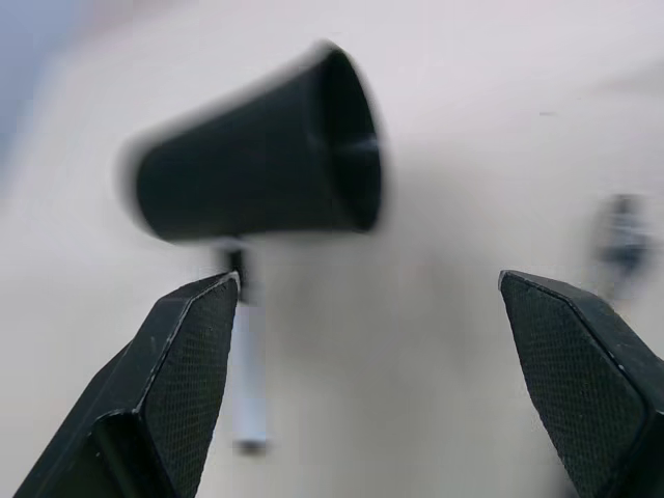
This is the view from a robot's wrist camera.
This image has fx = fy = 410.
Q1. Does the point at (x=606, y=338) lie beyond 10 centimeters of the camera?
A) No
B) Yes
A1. A

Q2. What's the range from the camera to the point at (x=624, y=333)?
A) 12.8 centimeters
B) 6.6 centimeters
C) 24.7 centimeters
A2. B

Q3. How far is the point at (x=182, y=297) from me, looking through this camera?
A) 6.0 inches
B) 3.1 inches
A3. B

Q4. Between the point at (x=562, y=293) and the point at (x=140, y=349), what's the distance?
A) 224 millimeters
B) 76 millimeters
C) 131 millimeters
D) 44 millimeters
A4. B

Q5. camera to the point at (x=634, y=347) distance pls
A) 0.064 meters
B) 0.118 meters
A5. A

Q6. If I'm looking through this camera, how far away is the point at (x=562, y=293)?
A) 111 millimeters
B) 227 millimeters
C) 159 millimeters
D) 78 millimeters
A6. D

